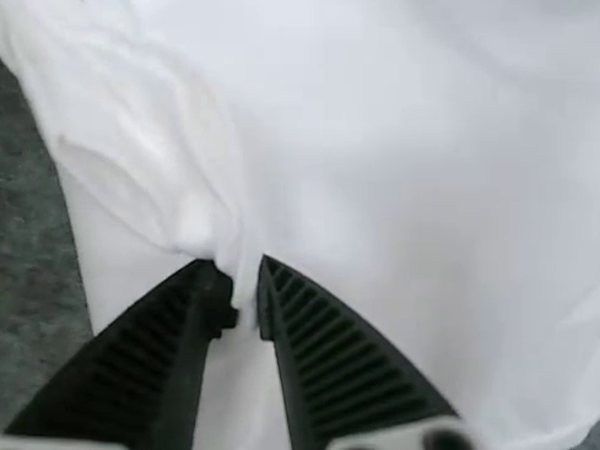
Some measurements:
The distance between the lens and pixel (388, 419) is 0.08 meters.
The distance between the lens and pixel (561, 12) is 0.12 meters.
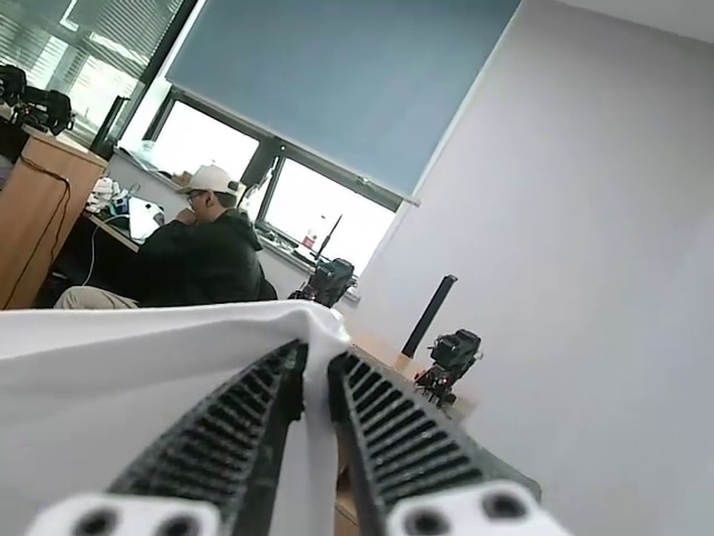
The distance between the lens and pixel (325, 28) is 2.35 meters.
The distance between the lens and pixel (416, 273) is 2.15 meters.
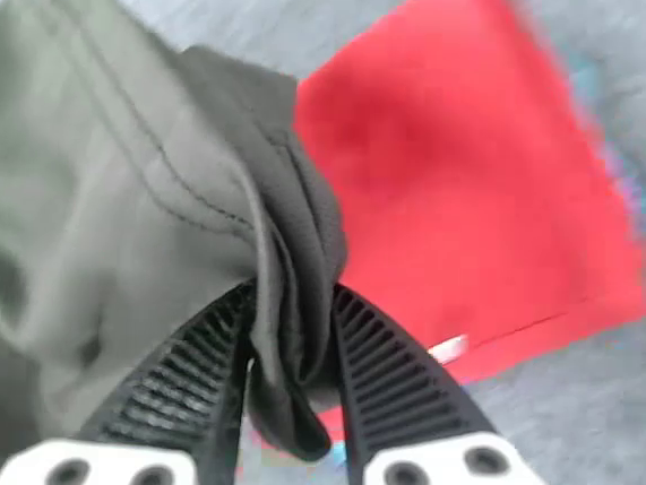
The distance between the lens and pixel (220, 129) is 0.12 meters.
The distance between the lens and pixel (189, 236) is 0.14 meters.
